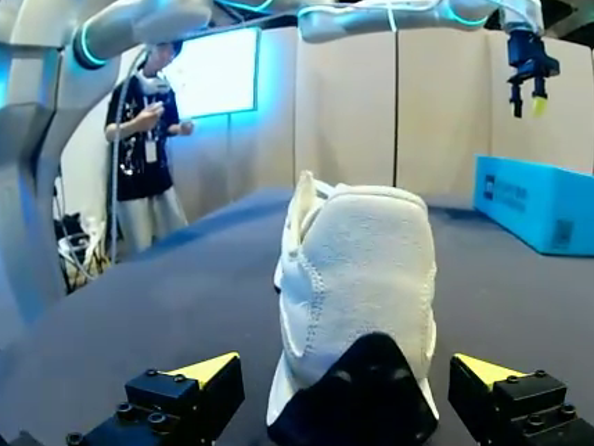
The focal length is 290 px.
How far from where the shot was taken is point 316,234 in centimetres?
10.1

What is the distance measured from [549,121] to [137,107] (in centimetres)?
237.7

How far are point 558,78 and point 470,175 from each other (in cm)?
100.4

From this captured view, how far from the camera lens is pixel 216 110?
1977mm

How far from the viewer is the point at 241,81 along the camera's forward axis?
1.89m

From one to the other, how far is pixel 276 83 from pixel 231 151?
1.935 ft

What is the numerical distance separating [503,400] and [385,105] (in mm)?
1728

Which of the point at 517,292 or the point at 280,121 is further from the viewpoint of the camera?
the point at 280,121

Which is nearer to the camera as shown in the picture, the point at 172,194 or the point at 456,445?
the point at 456,445

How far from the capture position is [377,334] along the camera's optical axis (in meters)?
0.09

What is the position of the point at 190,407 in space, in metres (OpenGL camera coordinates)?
(-0.034, -0.053, -0.070)

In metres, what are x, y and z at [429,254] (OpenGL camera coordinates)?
(0.046, -0.010, -0.093)

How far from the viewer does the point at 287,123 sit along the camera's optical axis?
2035 millimetres

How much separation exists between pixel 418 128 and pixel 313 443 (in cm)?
174.2

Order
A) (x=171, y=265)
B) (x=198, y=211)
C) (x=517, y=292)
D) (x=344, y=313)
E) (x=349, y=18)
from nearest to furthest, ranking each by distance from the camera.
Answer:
1. (x=344, y=313)
2. (x=517, y=292)
3. (x=171, y=265)
4. (x=349, y=18)
5. (x=198, y=211)

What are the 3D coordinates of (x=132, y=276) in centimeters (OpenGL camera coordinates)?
(-22.1, -6.3, -33.8)

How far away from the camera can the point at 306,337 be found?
99mm

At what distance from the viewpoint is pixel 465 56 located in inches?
56.49

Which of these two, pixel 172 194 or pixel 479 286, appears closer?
pixel 479 286

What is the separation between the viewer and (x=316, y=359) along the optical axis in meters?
0.10

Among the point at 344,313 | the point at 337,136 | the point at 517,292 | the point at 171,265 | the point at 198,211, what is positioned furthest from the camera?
the point at 198,211

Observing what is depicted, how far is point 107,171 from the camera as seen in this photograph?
2556 millimetres

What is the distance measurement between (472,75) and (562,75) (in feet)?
2.21
